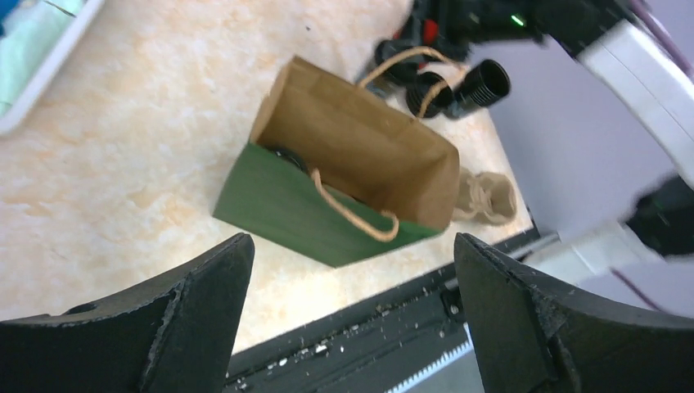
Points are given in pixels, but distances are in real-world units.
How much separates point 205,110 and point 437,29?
14.45 inches

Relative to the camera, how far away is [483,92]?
2.304ft

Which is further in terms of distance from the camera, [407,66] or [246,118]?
[246,118]

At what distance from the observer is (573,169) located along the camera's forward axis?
814mm

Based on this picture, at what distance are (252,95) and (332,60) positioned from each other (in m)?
0.193

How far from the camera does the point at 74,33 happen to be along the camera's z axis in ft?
1.331

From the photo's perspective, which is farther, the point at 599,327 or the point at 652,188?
the point at 652,188

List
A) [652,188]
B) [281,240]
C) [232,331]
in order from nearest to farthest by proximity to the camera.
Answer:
1. [232,331]
2. [652,188]
3. [281,240]

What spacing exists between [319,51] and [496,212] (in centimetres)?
48.7

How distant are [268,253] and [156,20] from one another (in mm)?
413

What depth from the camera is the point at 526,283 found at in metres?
0.091

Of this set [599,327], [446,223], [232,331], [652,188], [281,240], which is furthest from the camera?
[281,240]

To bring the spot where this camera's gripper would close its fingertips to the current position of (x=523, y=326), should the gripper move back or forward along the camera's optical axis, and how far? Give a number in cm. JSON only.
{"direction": "back", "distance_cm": 6.0}

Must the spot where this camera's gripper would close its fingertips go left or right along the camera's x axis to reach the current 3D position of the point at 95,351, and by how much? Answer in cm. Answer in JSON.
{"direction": "left", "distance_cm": 4.4}

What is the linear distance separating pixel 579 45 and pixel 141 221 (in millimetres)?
564

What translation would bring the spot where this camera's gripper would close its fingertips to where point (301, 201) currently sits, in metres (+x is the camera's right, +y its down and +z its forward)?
(-0.053, -0.015, 0.215)

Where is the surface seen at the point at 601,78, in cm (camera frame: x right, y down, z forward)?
(25.6, -12.2, 36.1)

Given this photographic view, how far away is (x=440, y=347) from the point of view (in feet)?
2.075

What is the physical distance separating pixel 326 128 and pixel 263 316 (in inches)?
11.43

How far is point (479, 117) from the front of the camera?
2.841 feet

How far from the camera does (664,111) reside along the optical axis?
34.3 cm

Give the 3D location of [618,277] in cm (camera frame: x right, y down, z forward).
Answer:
(57.2, 17.5, 75.3)

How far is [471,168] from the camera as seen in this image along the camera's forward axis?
0.804m

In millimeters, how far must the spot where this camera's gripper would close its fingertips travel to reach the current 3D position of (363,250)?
298

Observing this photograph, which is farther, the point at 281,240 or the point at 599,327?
the point at 281,240

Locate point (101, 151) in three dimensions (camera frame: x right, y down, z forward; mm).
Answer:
(-343, -61, 477)

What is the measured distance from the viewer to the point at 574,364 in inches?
2.71
